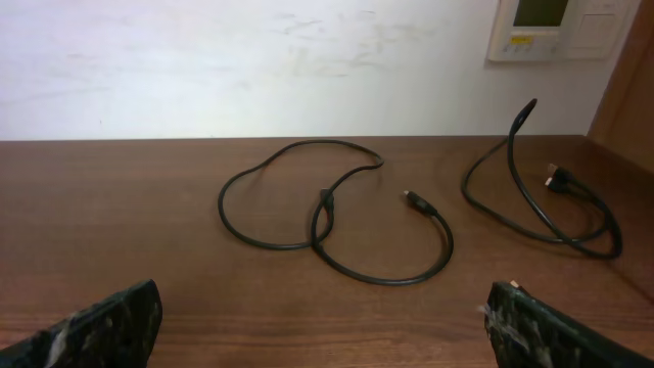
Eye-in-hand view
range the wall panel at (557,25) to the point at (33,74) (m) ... 0.861
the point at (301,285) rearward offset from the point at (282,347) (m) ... 0.055
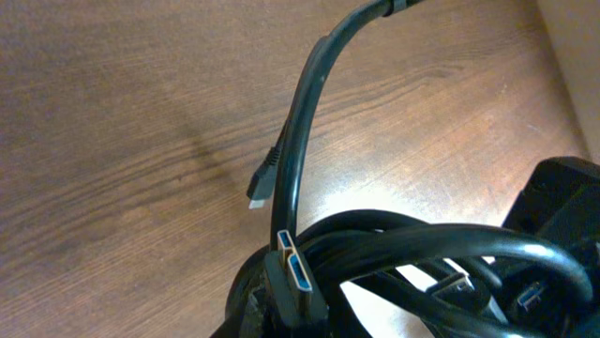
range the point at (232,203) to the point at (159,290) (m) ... 0.081
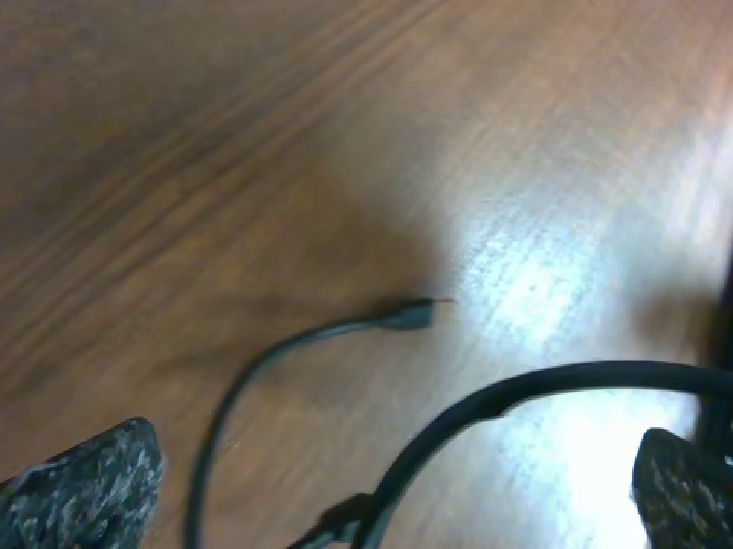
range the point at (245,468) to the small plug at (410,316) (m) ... 0.102
